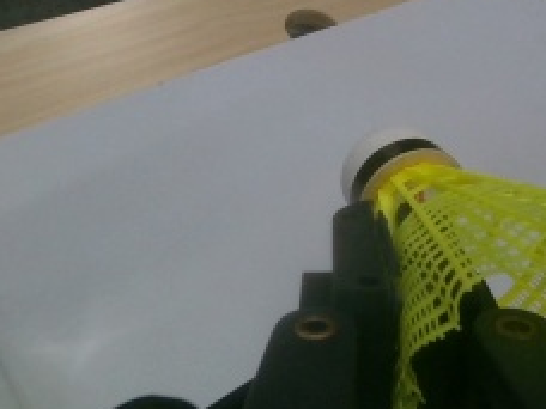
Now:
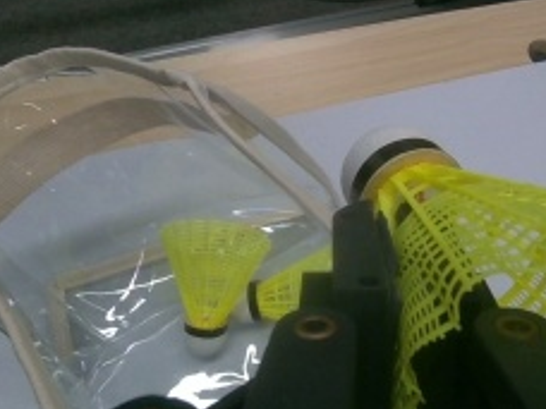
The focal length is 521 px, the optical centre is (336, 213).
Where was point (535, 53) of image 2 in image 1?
[295, 27]
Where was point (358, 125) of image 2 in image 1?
[18, 170]
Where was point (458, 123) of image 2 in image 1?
[180, 139]
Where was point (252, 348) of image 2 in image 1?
out of view
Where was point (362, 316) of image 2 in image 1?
on the gripper
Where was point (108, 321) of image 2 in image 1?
out of view
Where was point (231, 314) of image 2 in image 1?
out of view
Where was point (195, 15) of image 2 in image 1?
out of view
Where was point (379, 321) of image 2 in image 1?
on the gripper
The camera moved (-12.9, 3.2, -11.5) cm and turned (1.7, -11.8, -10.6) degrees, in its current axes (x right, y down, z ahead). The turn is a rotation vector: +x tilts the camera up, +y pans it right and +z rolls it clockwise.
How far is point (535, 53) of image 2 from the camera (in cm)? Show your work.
Match in image 1: (295, 27)
Lens distortion: small
With the camera's turn undone = (295, 27) rotated by (-1.7, 11.8, 10.6) degrees = (436, 48)
Parallax in x = 436 - 535 = -99 px
Pixels from centre = 436 - 336 = 100 px
Depth = (focal length * move right - pixels from centre * move ahead) / parallax = (521 * (-12.9) - 100 * (-11.5)) / (-99) = (-6720.9 - (-1150)) / (-99) = -5570.9 / (-99) = 56.3 cm
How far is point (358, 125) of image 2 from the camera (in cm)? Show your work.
Match in image 1: (18, 170)
Lens distortion: small
With the camera's turn undone = (18, 170) rotated by (-1.7, 11.8, 10.6) degrees = (161, 146)
Parallax in x = 161 - 358 = -197 px
Pixels from centre = 161 - 336 = -175 px
Depth = (focal length * move right - pixels from centre * move ahead) / parallax = (521 * (-12.9) - (-175) * (-11.5)) / (-197) = (-6720.9 - 2012.5) / (-197) = -8733.4 / (-197) = 44.3 cm
